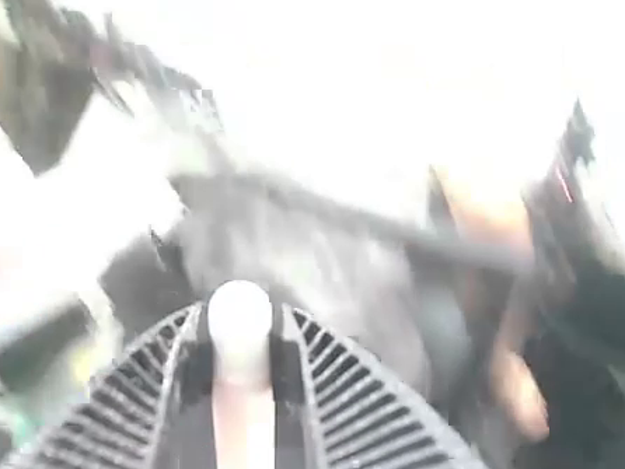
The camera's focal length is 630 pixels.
Input: What's farther from the viewpoint: point (143, 451) or point (376, 224)? Answer in a sentence.
Output: Out of point (143, 451) and point (376, 224), the one further from the camera is point (376, 224).
Input: What's farther from the viewpoint: point (394, 468) or point (370, 312)? Answer in a sentence.
Output: Out of point (394, 468) and point (370, 312), the one further from the camera is point (370, 312).
Input: Tell me how far into the scene point (154, 438) sits, measured from the camera. Answer in a sentence.
Output: In this image, the depth of point (154, 438) is roughly 9.0 centimetres.
